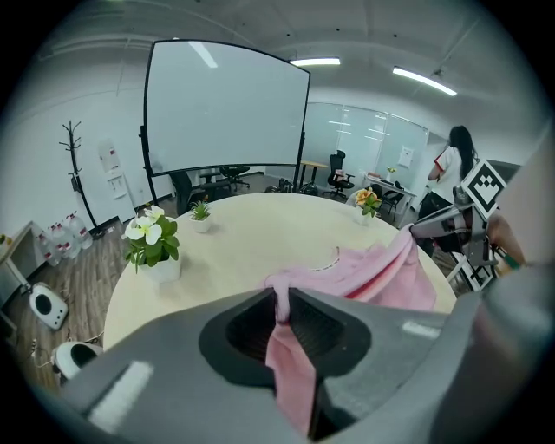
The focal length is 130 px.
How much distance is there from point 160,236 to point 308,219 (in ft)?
1.44

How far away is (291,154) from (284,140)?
0.16m

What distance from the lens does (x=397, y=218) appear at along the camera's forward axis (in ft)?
8.27

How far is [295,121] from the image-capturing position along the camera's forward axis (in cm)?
95.0

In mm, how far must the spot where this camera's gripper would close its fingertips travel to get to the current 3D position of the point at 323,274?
146

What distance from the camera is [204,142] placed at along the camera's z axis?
2.312ft

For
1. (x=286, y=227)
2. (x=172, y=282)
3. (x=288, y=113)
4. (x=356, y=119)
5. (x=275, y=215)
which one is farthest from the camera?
(x=356, y=119)

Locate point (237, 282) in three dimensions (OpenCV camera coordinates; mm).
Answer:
(-83, 115, 242)

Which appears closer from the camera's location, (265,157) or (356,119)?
(265,157)

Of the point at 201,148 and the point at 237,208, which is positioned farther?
the point at 201,148

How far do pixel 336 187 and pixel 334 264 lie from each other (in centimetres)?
309.2

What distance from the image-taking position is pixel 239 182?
2973mm

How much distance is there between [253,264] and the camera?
28.3cm

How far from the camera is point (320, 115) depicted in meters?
2.80

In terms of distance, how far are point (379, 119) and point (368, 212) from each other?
3.67 meters

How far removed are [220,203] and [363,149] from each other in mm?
3670

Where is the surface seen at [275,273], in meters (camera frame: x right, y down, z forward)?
(-0.008, 0.105, 0.269)

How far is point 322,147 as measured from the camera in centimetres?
317.5

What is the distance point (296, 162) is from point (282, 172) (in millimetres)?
3078

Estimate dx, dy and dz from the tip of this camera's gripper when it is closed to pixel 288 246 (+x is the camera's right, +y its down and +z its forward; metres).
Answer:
(0.016, 0.006, 0.237)

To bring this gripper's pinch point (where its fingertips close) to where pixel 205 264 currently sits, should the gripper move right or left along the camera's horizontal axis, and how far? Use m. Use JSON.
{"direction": "left", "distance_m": 0.175}

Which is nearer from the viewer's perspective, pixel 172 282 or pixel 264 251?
pixel 172 282

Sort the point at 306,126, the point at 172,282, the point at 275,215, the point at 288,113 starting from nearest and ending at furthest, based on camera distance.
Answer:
1. the point at 172,282
2. the point at 275,215
3. the point at 288,113
4. the point at 306,126

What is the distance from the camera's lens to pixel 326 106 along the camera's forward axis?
260.7cm

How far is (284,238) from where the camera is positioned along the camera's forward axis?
0.38m

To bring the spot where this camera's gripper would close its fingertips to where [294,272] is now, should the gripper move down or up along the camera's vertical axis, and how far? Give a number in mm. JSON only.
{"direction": "down", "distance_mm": 36}

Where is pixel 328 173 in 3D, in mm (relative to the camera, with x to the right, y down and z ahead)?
(1367, -1443, 3397)
